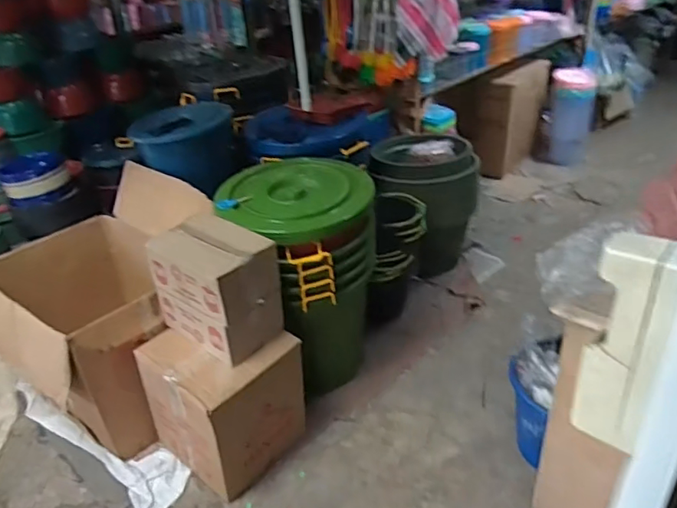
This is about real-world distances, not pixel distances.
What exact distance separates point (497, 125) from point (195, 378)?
6.850 feet

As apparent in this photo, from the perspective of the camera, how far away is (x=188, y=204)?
1.911 m

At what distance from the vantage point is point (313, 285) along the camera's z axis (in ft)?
5.015

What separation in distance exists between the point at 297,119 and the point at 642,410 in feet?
5.616

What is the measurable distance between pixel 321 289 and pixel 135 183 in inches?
32.37

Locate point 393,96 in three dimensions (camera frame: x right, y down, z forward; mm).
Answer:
(239, -688, 2386)

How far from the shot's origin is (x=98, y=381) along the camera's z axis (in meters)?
1.500

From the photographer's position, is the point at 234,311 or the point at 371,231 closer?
the point at 234,311

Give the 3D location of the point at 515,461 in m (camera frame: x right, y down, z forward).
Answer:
(0.506, 0.595, 1.578)

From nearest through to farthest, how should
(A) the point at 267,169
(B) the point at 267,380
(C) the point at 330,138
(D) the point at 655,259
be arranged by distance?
(D) the point at 655,259
(B) the point at 267,380
(A) the point at 267,169
(C) the point at 330,138

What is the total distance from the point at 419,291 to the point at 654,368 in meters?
1.765

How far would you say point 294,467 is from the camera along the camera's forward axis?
1.643 metres

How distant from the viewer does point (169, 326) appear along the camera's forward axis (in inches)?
61.56

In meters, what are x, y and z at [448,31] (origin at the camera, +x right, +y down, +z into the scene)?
(0.424, -0.859, 2.127)

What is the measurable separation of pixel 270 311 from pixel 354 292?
17.69 inches

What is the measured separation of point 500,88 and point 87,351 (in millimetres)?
2223

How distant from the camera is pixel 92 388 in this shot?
149.4 centimetres

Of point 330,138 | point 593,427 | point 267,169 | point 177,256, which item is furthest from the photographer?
point 330,138

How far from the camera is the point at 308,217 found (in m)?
1.598

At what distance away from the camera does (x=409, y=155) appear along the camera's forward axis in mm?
2227

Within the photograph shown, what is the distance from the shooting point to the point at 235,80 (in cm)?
213.0

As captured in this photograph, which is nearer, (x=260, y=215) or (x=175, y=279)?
(x=175, y=279)

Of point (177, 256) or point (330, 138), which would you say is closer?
point (177, 256)
